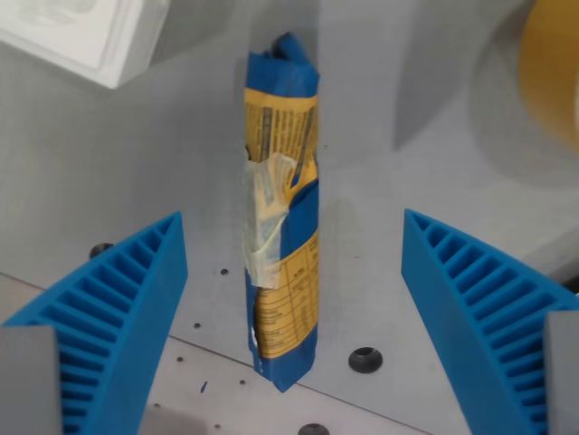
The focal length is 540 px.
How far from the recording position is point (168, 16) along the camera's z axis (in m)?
0.21

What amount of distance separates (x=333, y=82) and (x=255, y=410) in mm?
180

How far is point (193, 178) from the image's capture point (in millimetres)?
239

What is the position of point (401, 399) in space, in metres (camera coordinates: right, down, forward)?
(0.059, 0.095, 0.297)

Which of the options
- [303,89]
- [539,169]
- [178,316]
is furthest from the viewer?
[178,316]

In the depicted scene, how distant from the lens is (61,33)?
16.7 centimetres

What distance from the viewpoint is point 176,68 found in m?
0.22

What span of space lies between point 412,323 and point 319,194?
0.279ft

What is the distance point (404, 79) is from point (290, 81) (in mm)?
57

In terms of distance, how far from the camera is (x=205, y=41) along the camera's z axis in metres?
0.21

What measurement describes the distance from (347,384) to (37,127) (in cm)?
19.5

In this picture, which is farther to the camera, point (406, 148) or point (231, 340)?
point (231, 340)

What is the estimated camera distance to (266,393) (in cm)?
29.4

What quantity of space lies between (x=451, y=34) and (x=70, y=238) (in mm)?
186

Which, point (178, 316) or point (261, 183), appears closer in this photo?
point (261, 183)

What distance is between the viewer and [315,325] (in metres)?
0.26

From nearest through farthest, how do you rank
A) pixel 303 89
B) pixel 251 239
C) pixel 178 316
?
1. pixel 303 89
2. pixel 251 239
3. pixel 178 316

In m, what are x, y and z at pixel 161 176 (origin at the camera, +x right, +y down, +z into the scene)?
(-0.057, -0.020, 0.238)

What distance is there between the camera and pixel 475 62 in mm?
217

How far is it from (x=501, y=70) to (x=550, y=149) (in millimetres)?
42

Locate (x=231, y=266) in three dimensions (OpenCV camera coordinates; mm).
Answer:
(-29, 21, 259)

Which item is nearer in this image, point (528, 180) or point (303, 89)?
point (303, 89)

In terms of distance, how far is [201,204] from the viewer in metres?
0.24
